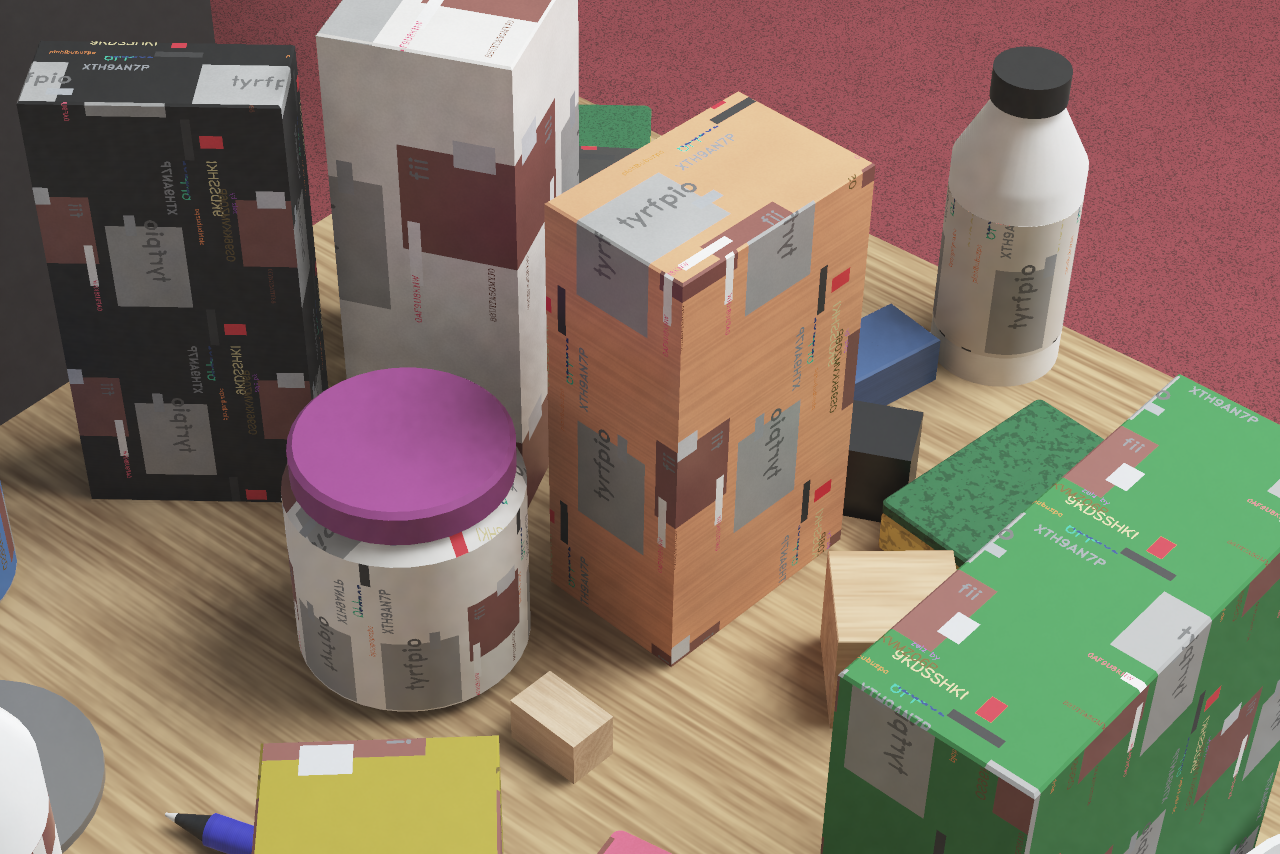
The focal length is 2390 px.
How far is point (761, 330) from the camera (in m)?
0.78
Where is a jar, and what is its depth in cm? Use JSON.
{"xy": [407, 539], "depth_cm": 77.6}
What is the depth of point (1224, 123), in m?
2.20
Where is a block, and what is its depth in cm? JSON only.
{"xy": [879, 456], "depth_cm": 88.7}
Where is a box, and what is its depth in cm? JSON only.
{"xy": [178, 259], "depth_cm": 83.5}
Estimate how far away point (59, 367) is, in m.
1.33
